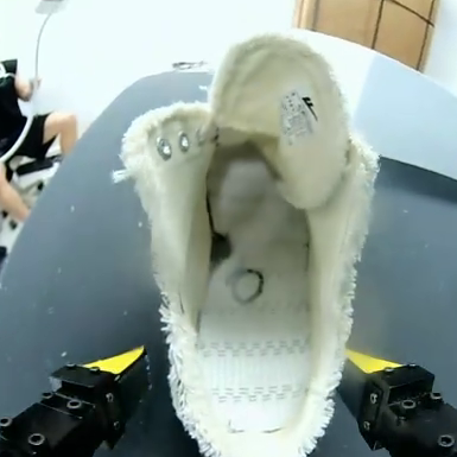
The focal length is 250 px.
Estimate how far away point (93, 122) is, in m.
0.305
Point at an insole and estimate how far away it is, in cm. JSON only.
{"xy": [266, 305], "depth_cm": 13.9}
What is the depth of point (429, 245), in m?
0.204
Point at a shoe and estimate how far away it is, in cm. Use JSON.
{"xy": [245, 221], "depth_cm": 17.5}
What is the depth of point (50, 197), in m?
0.198
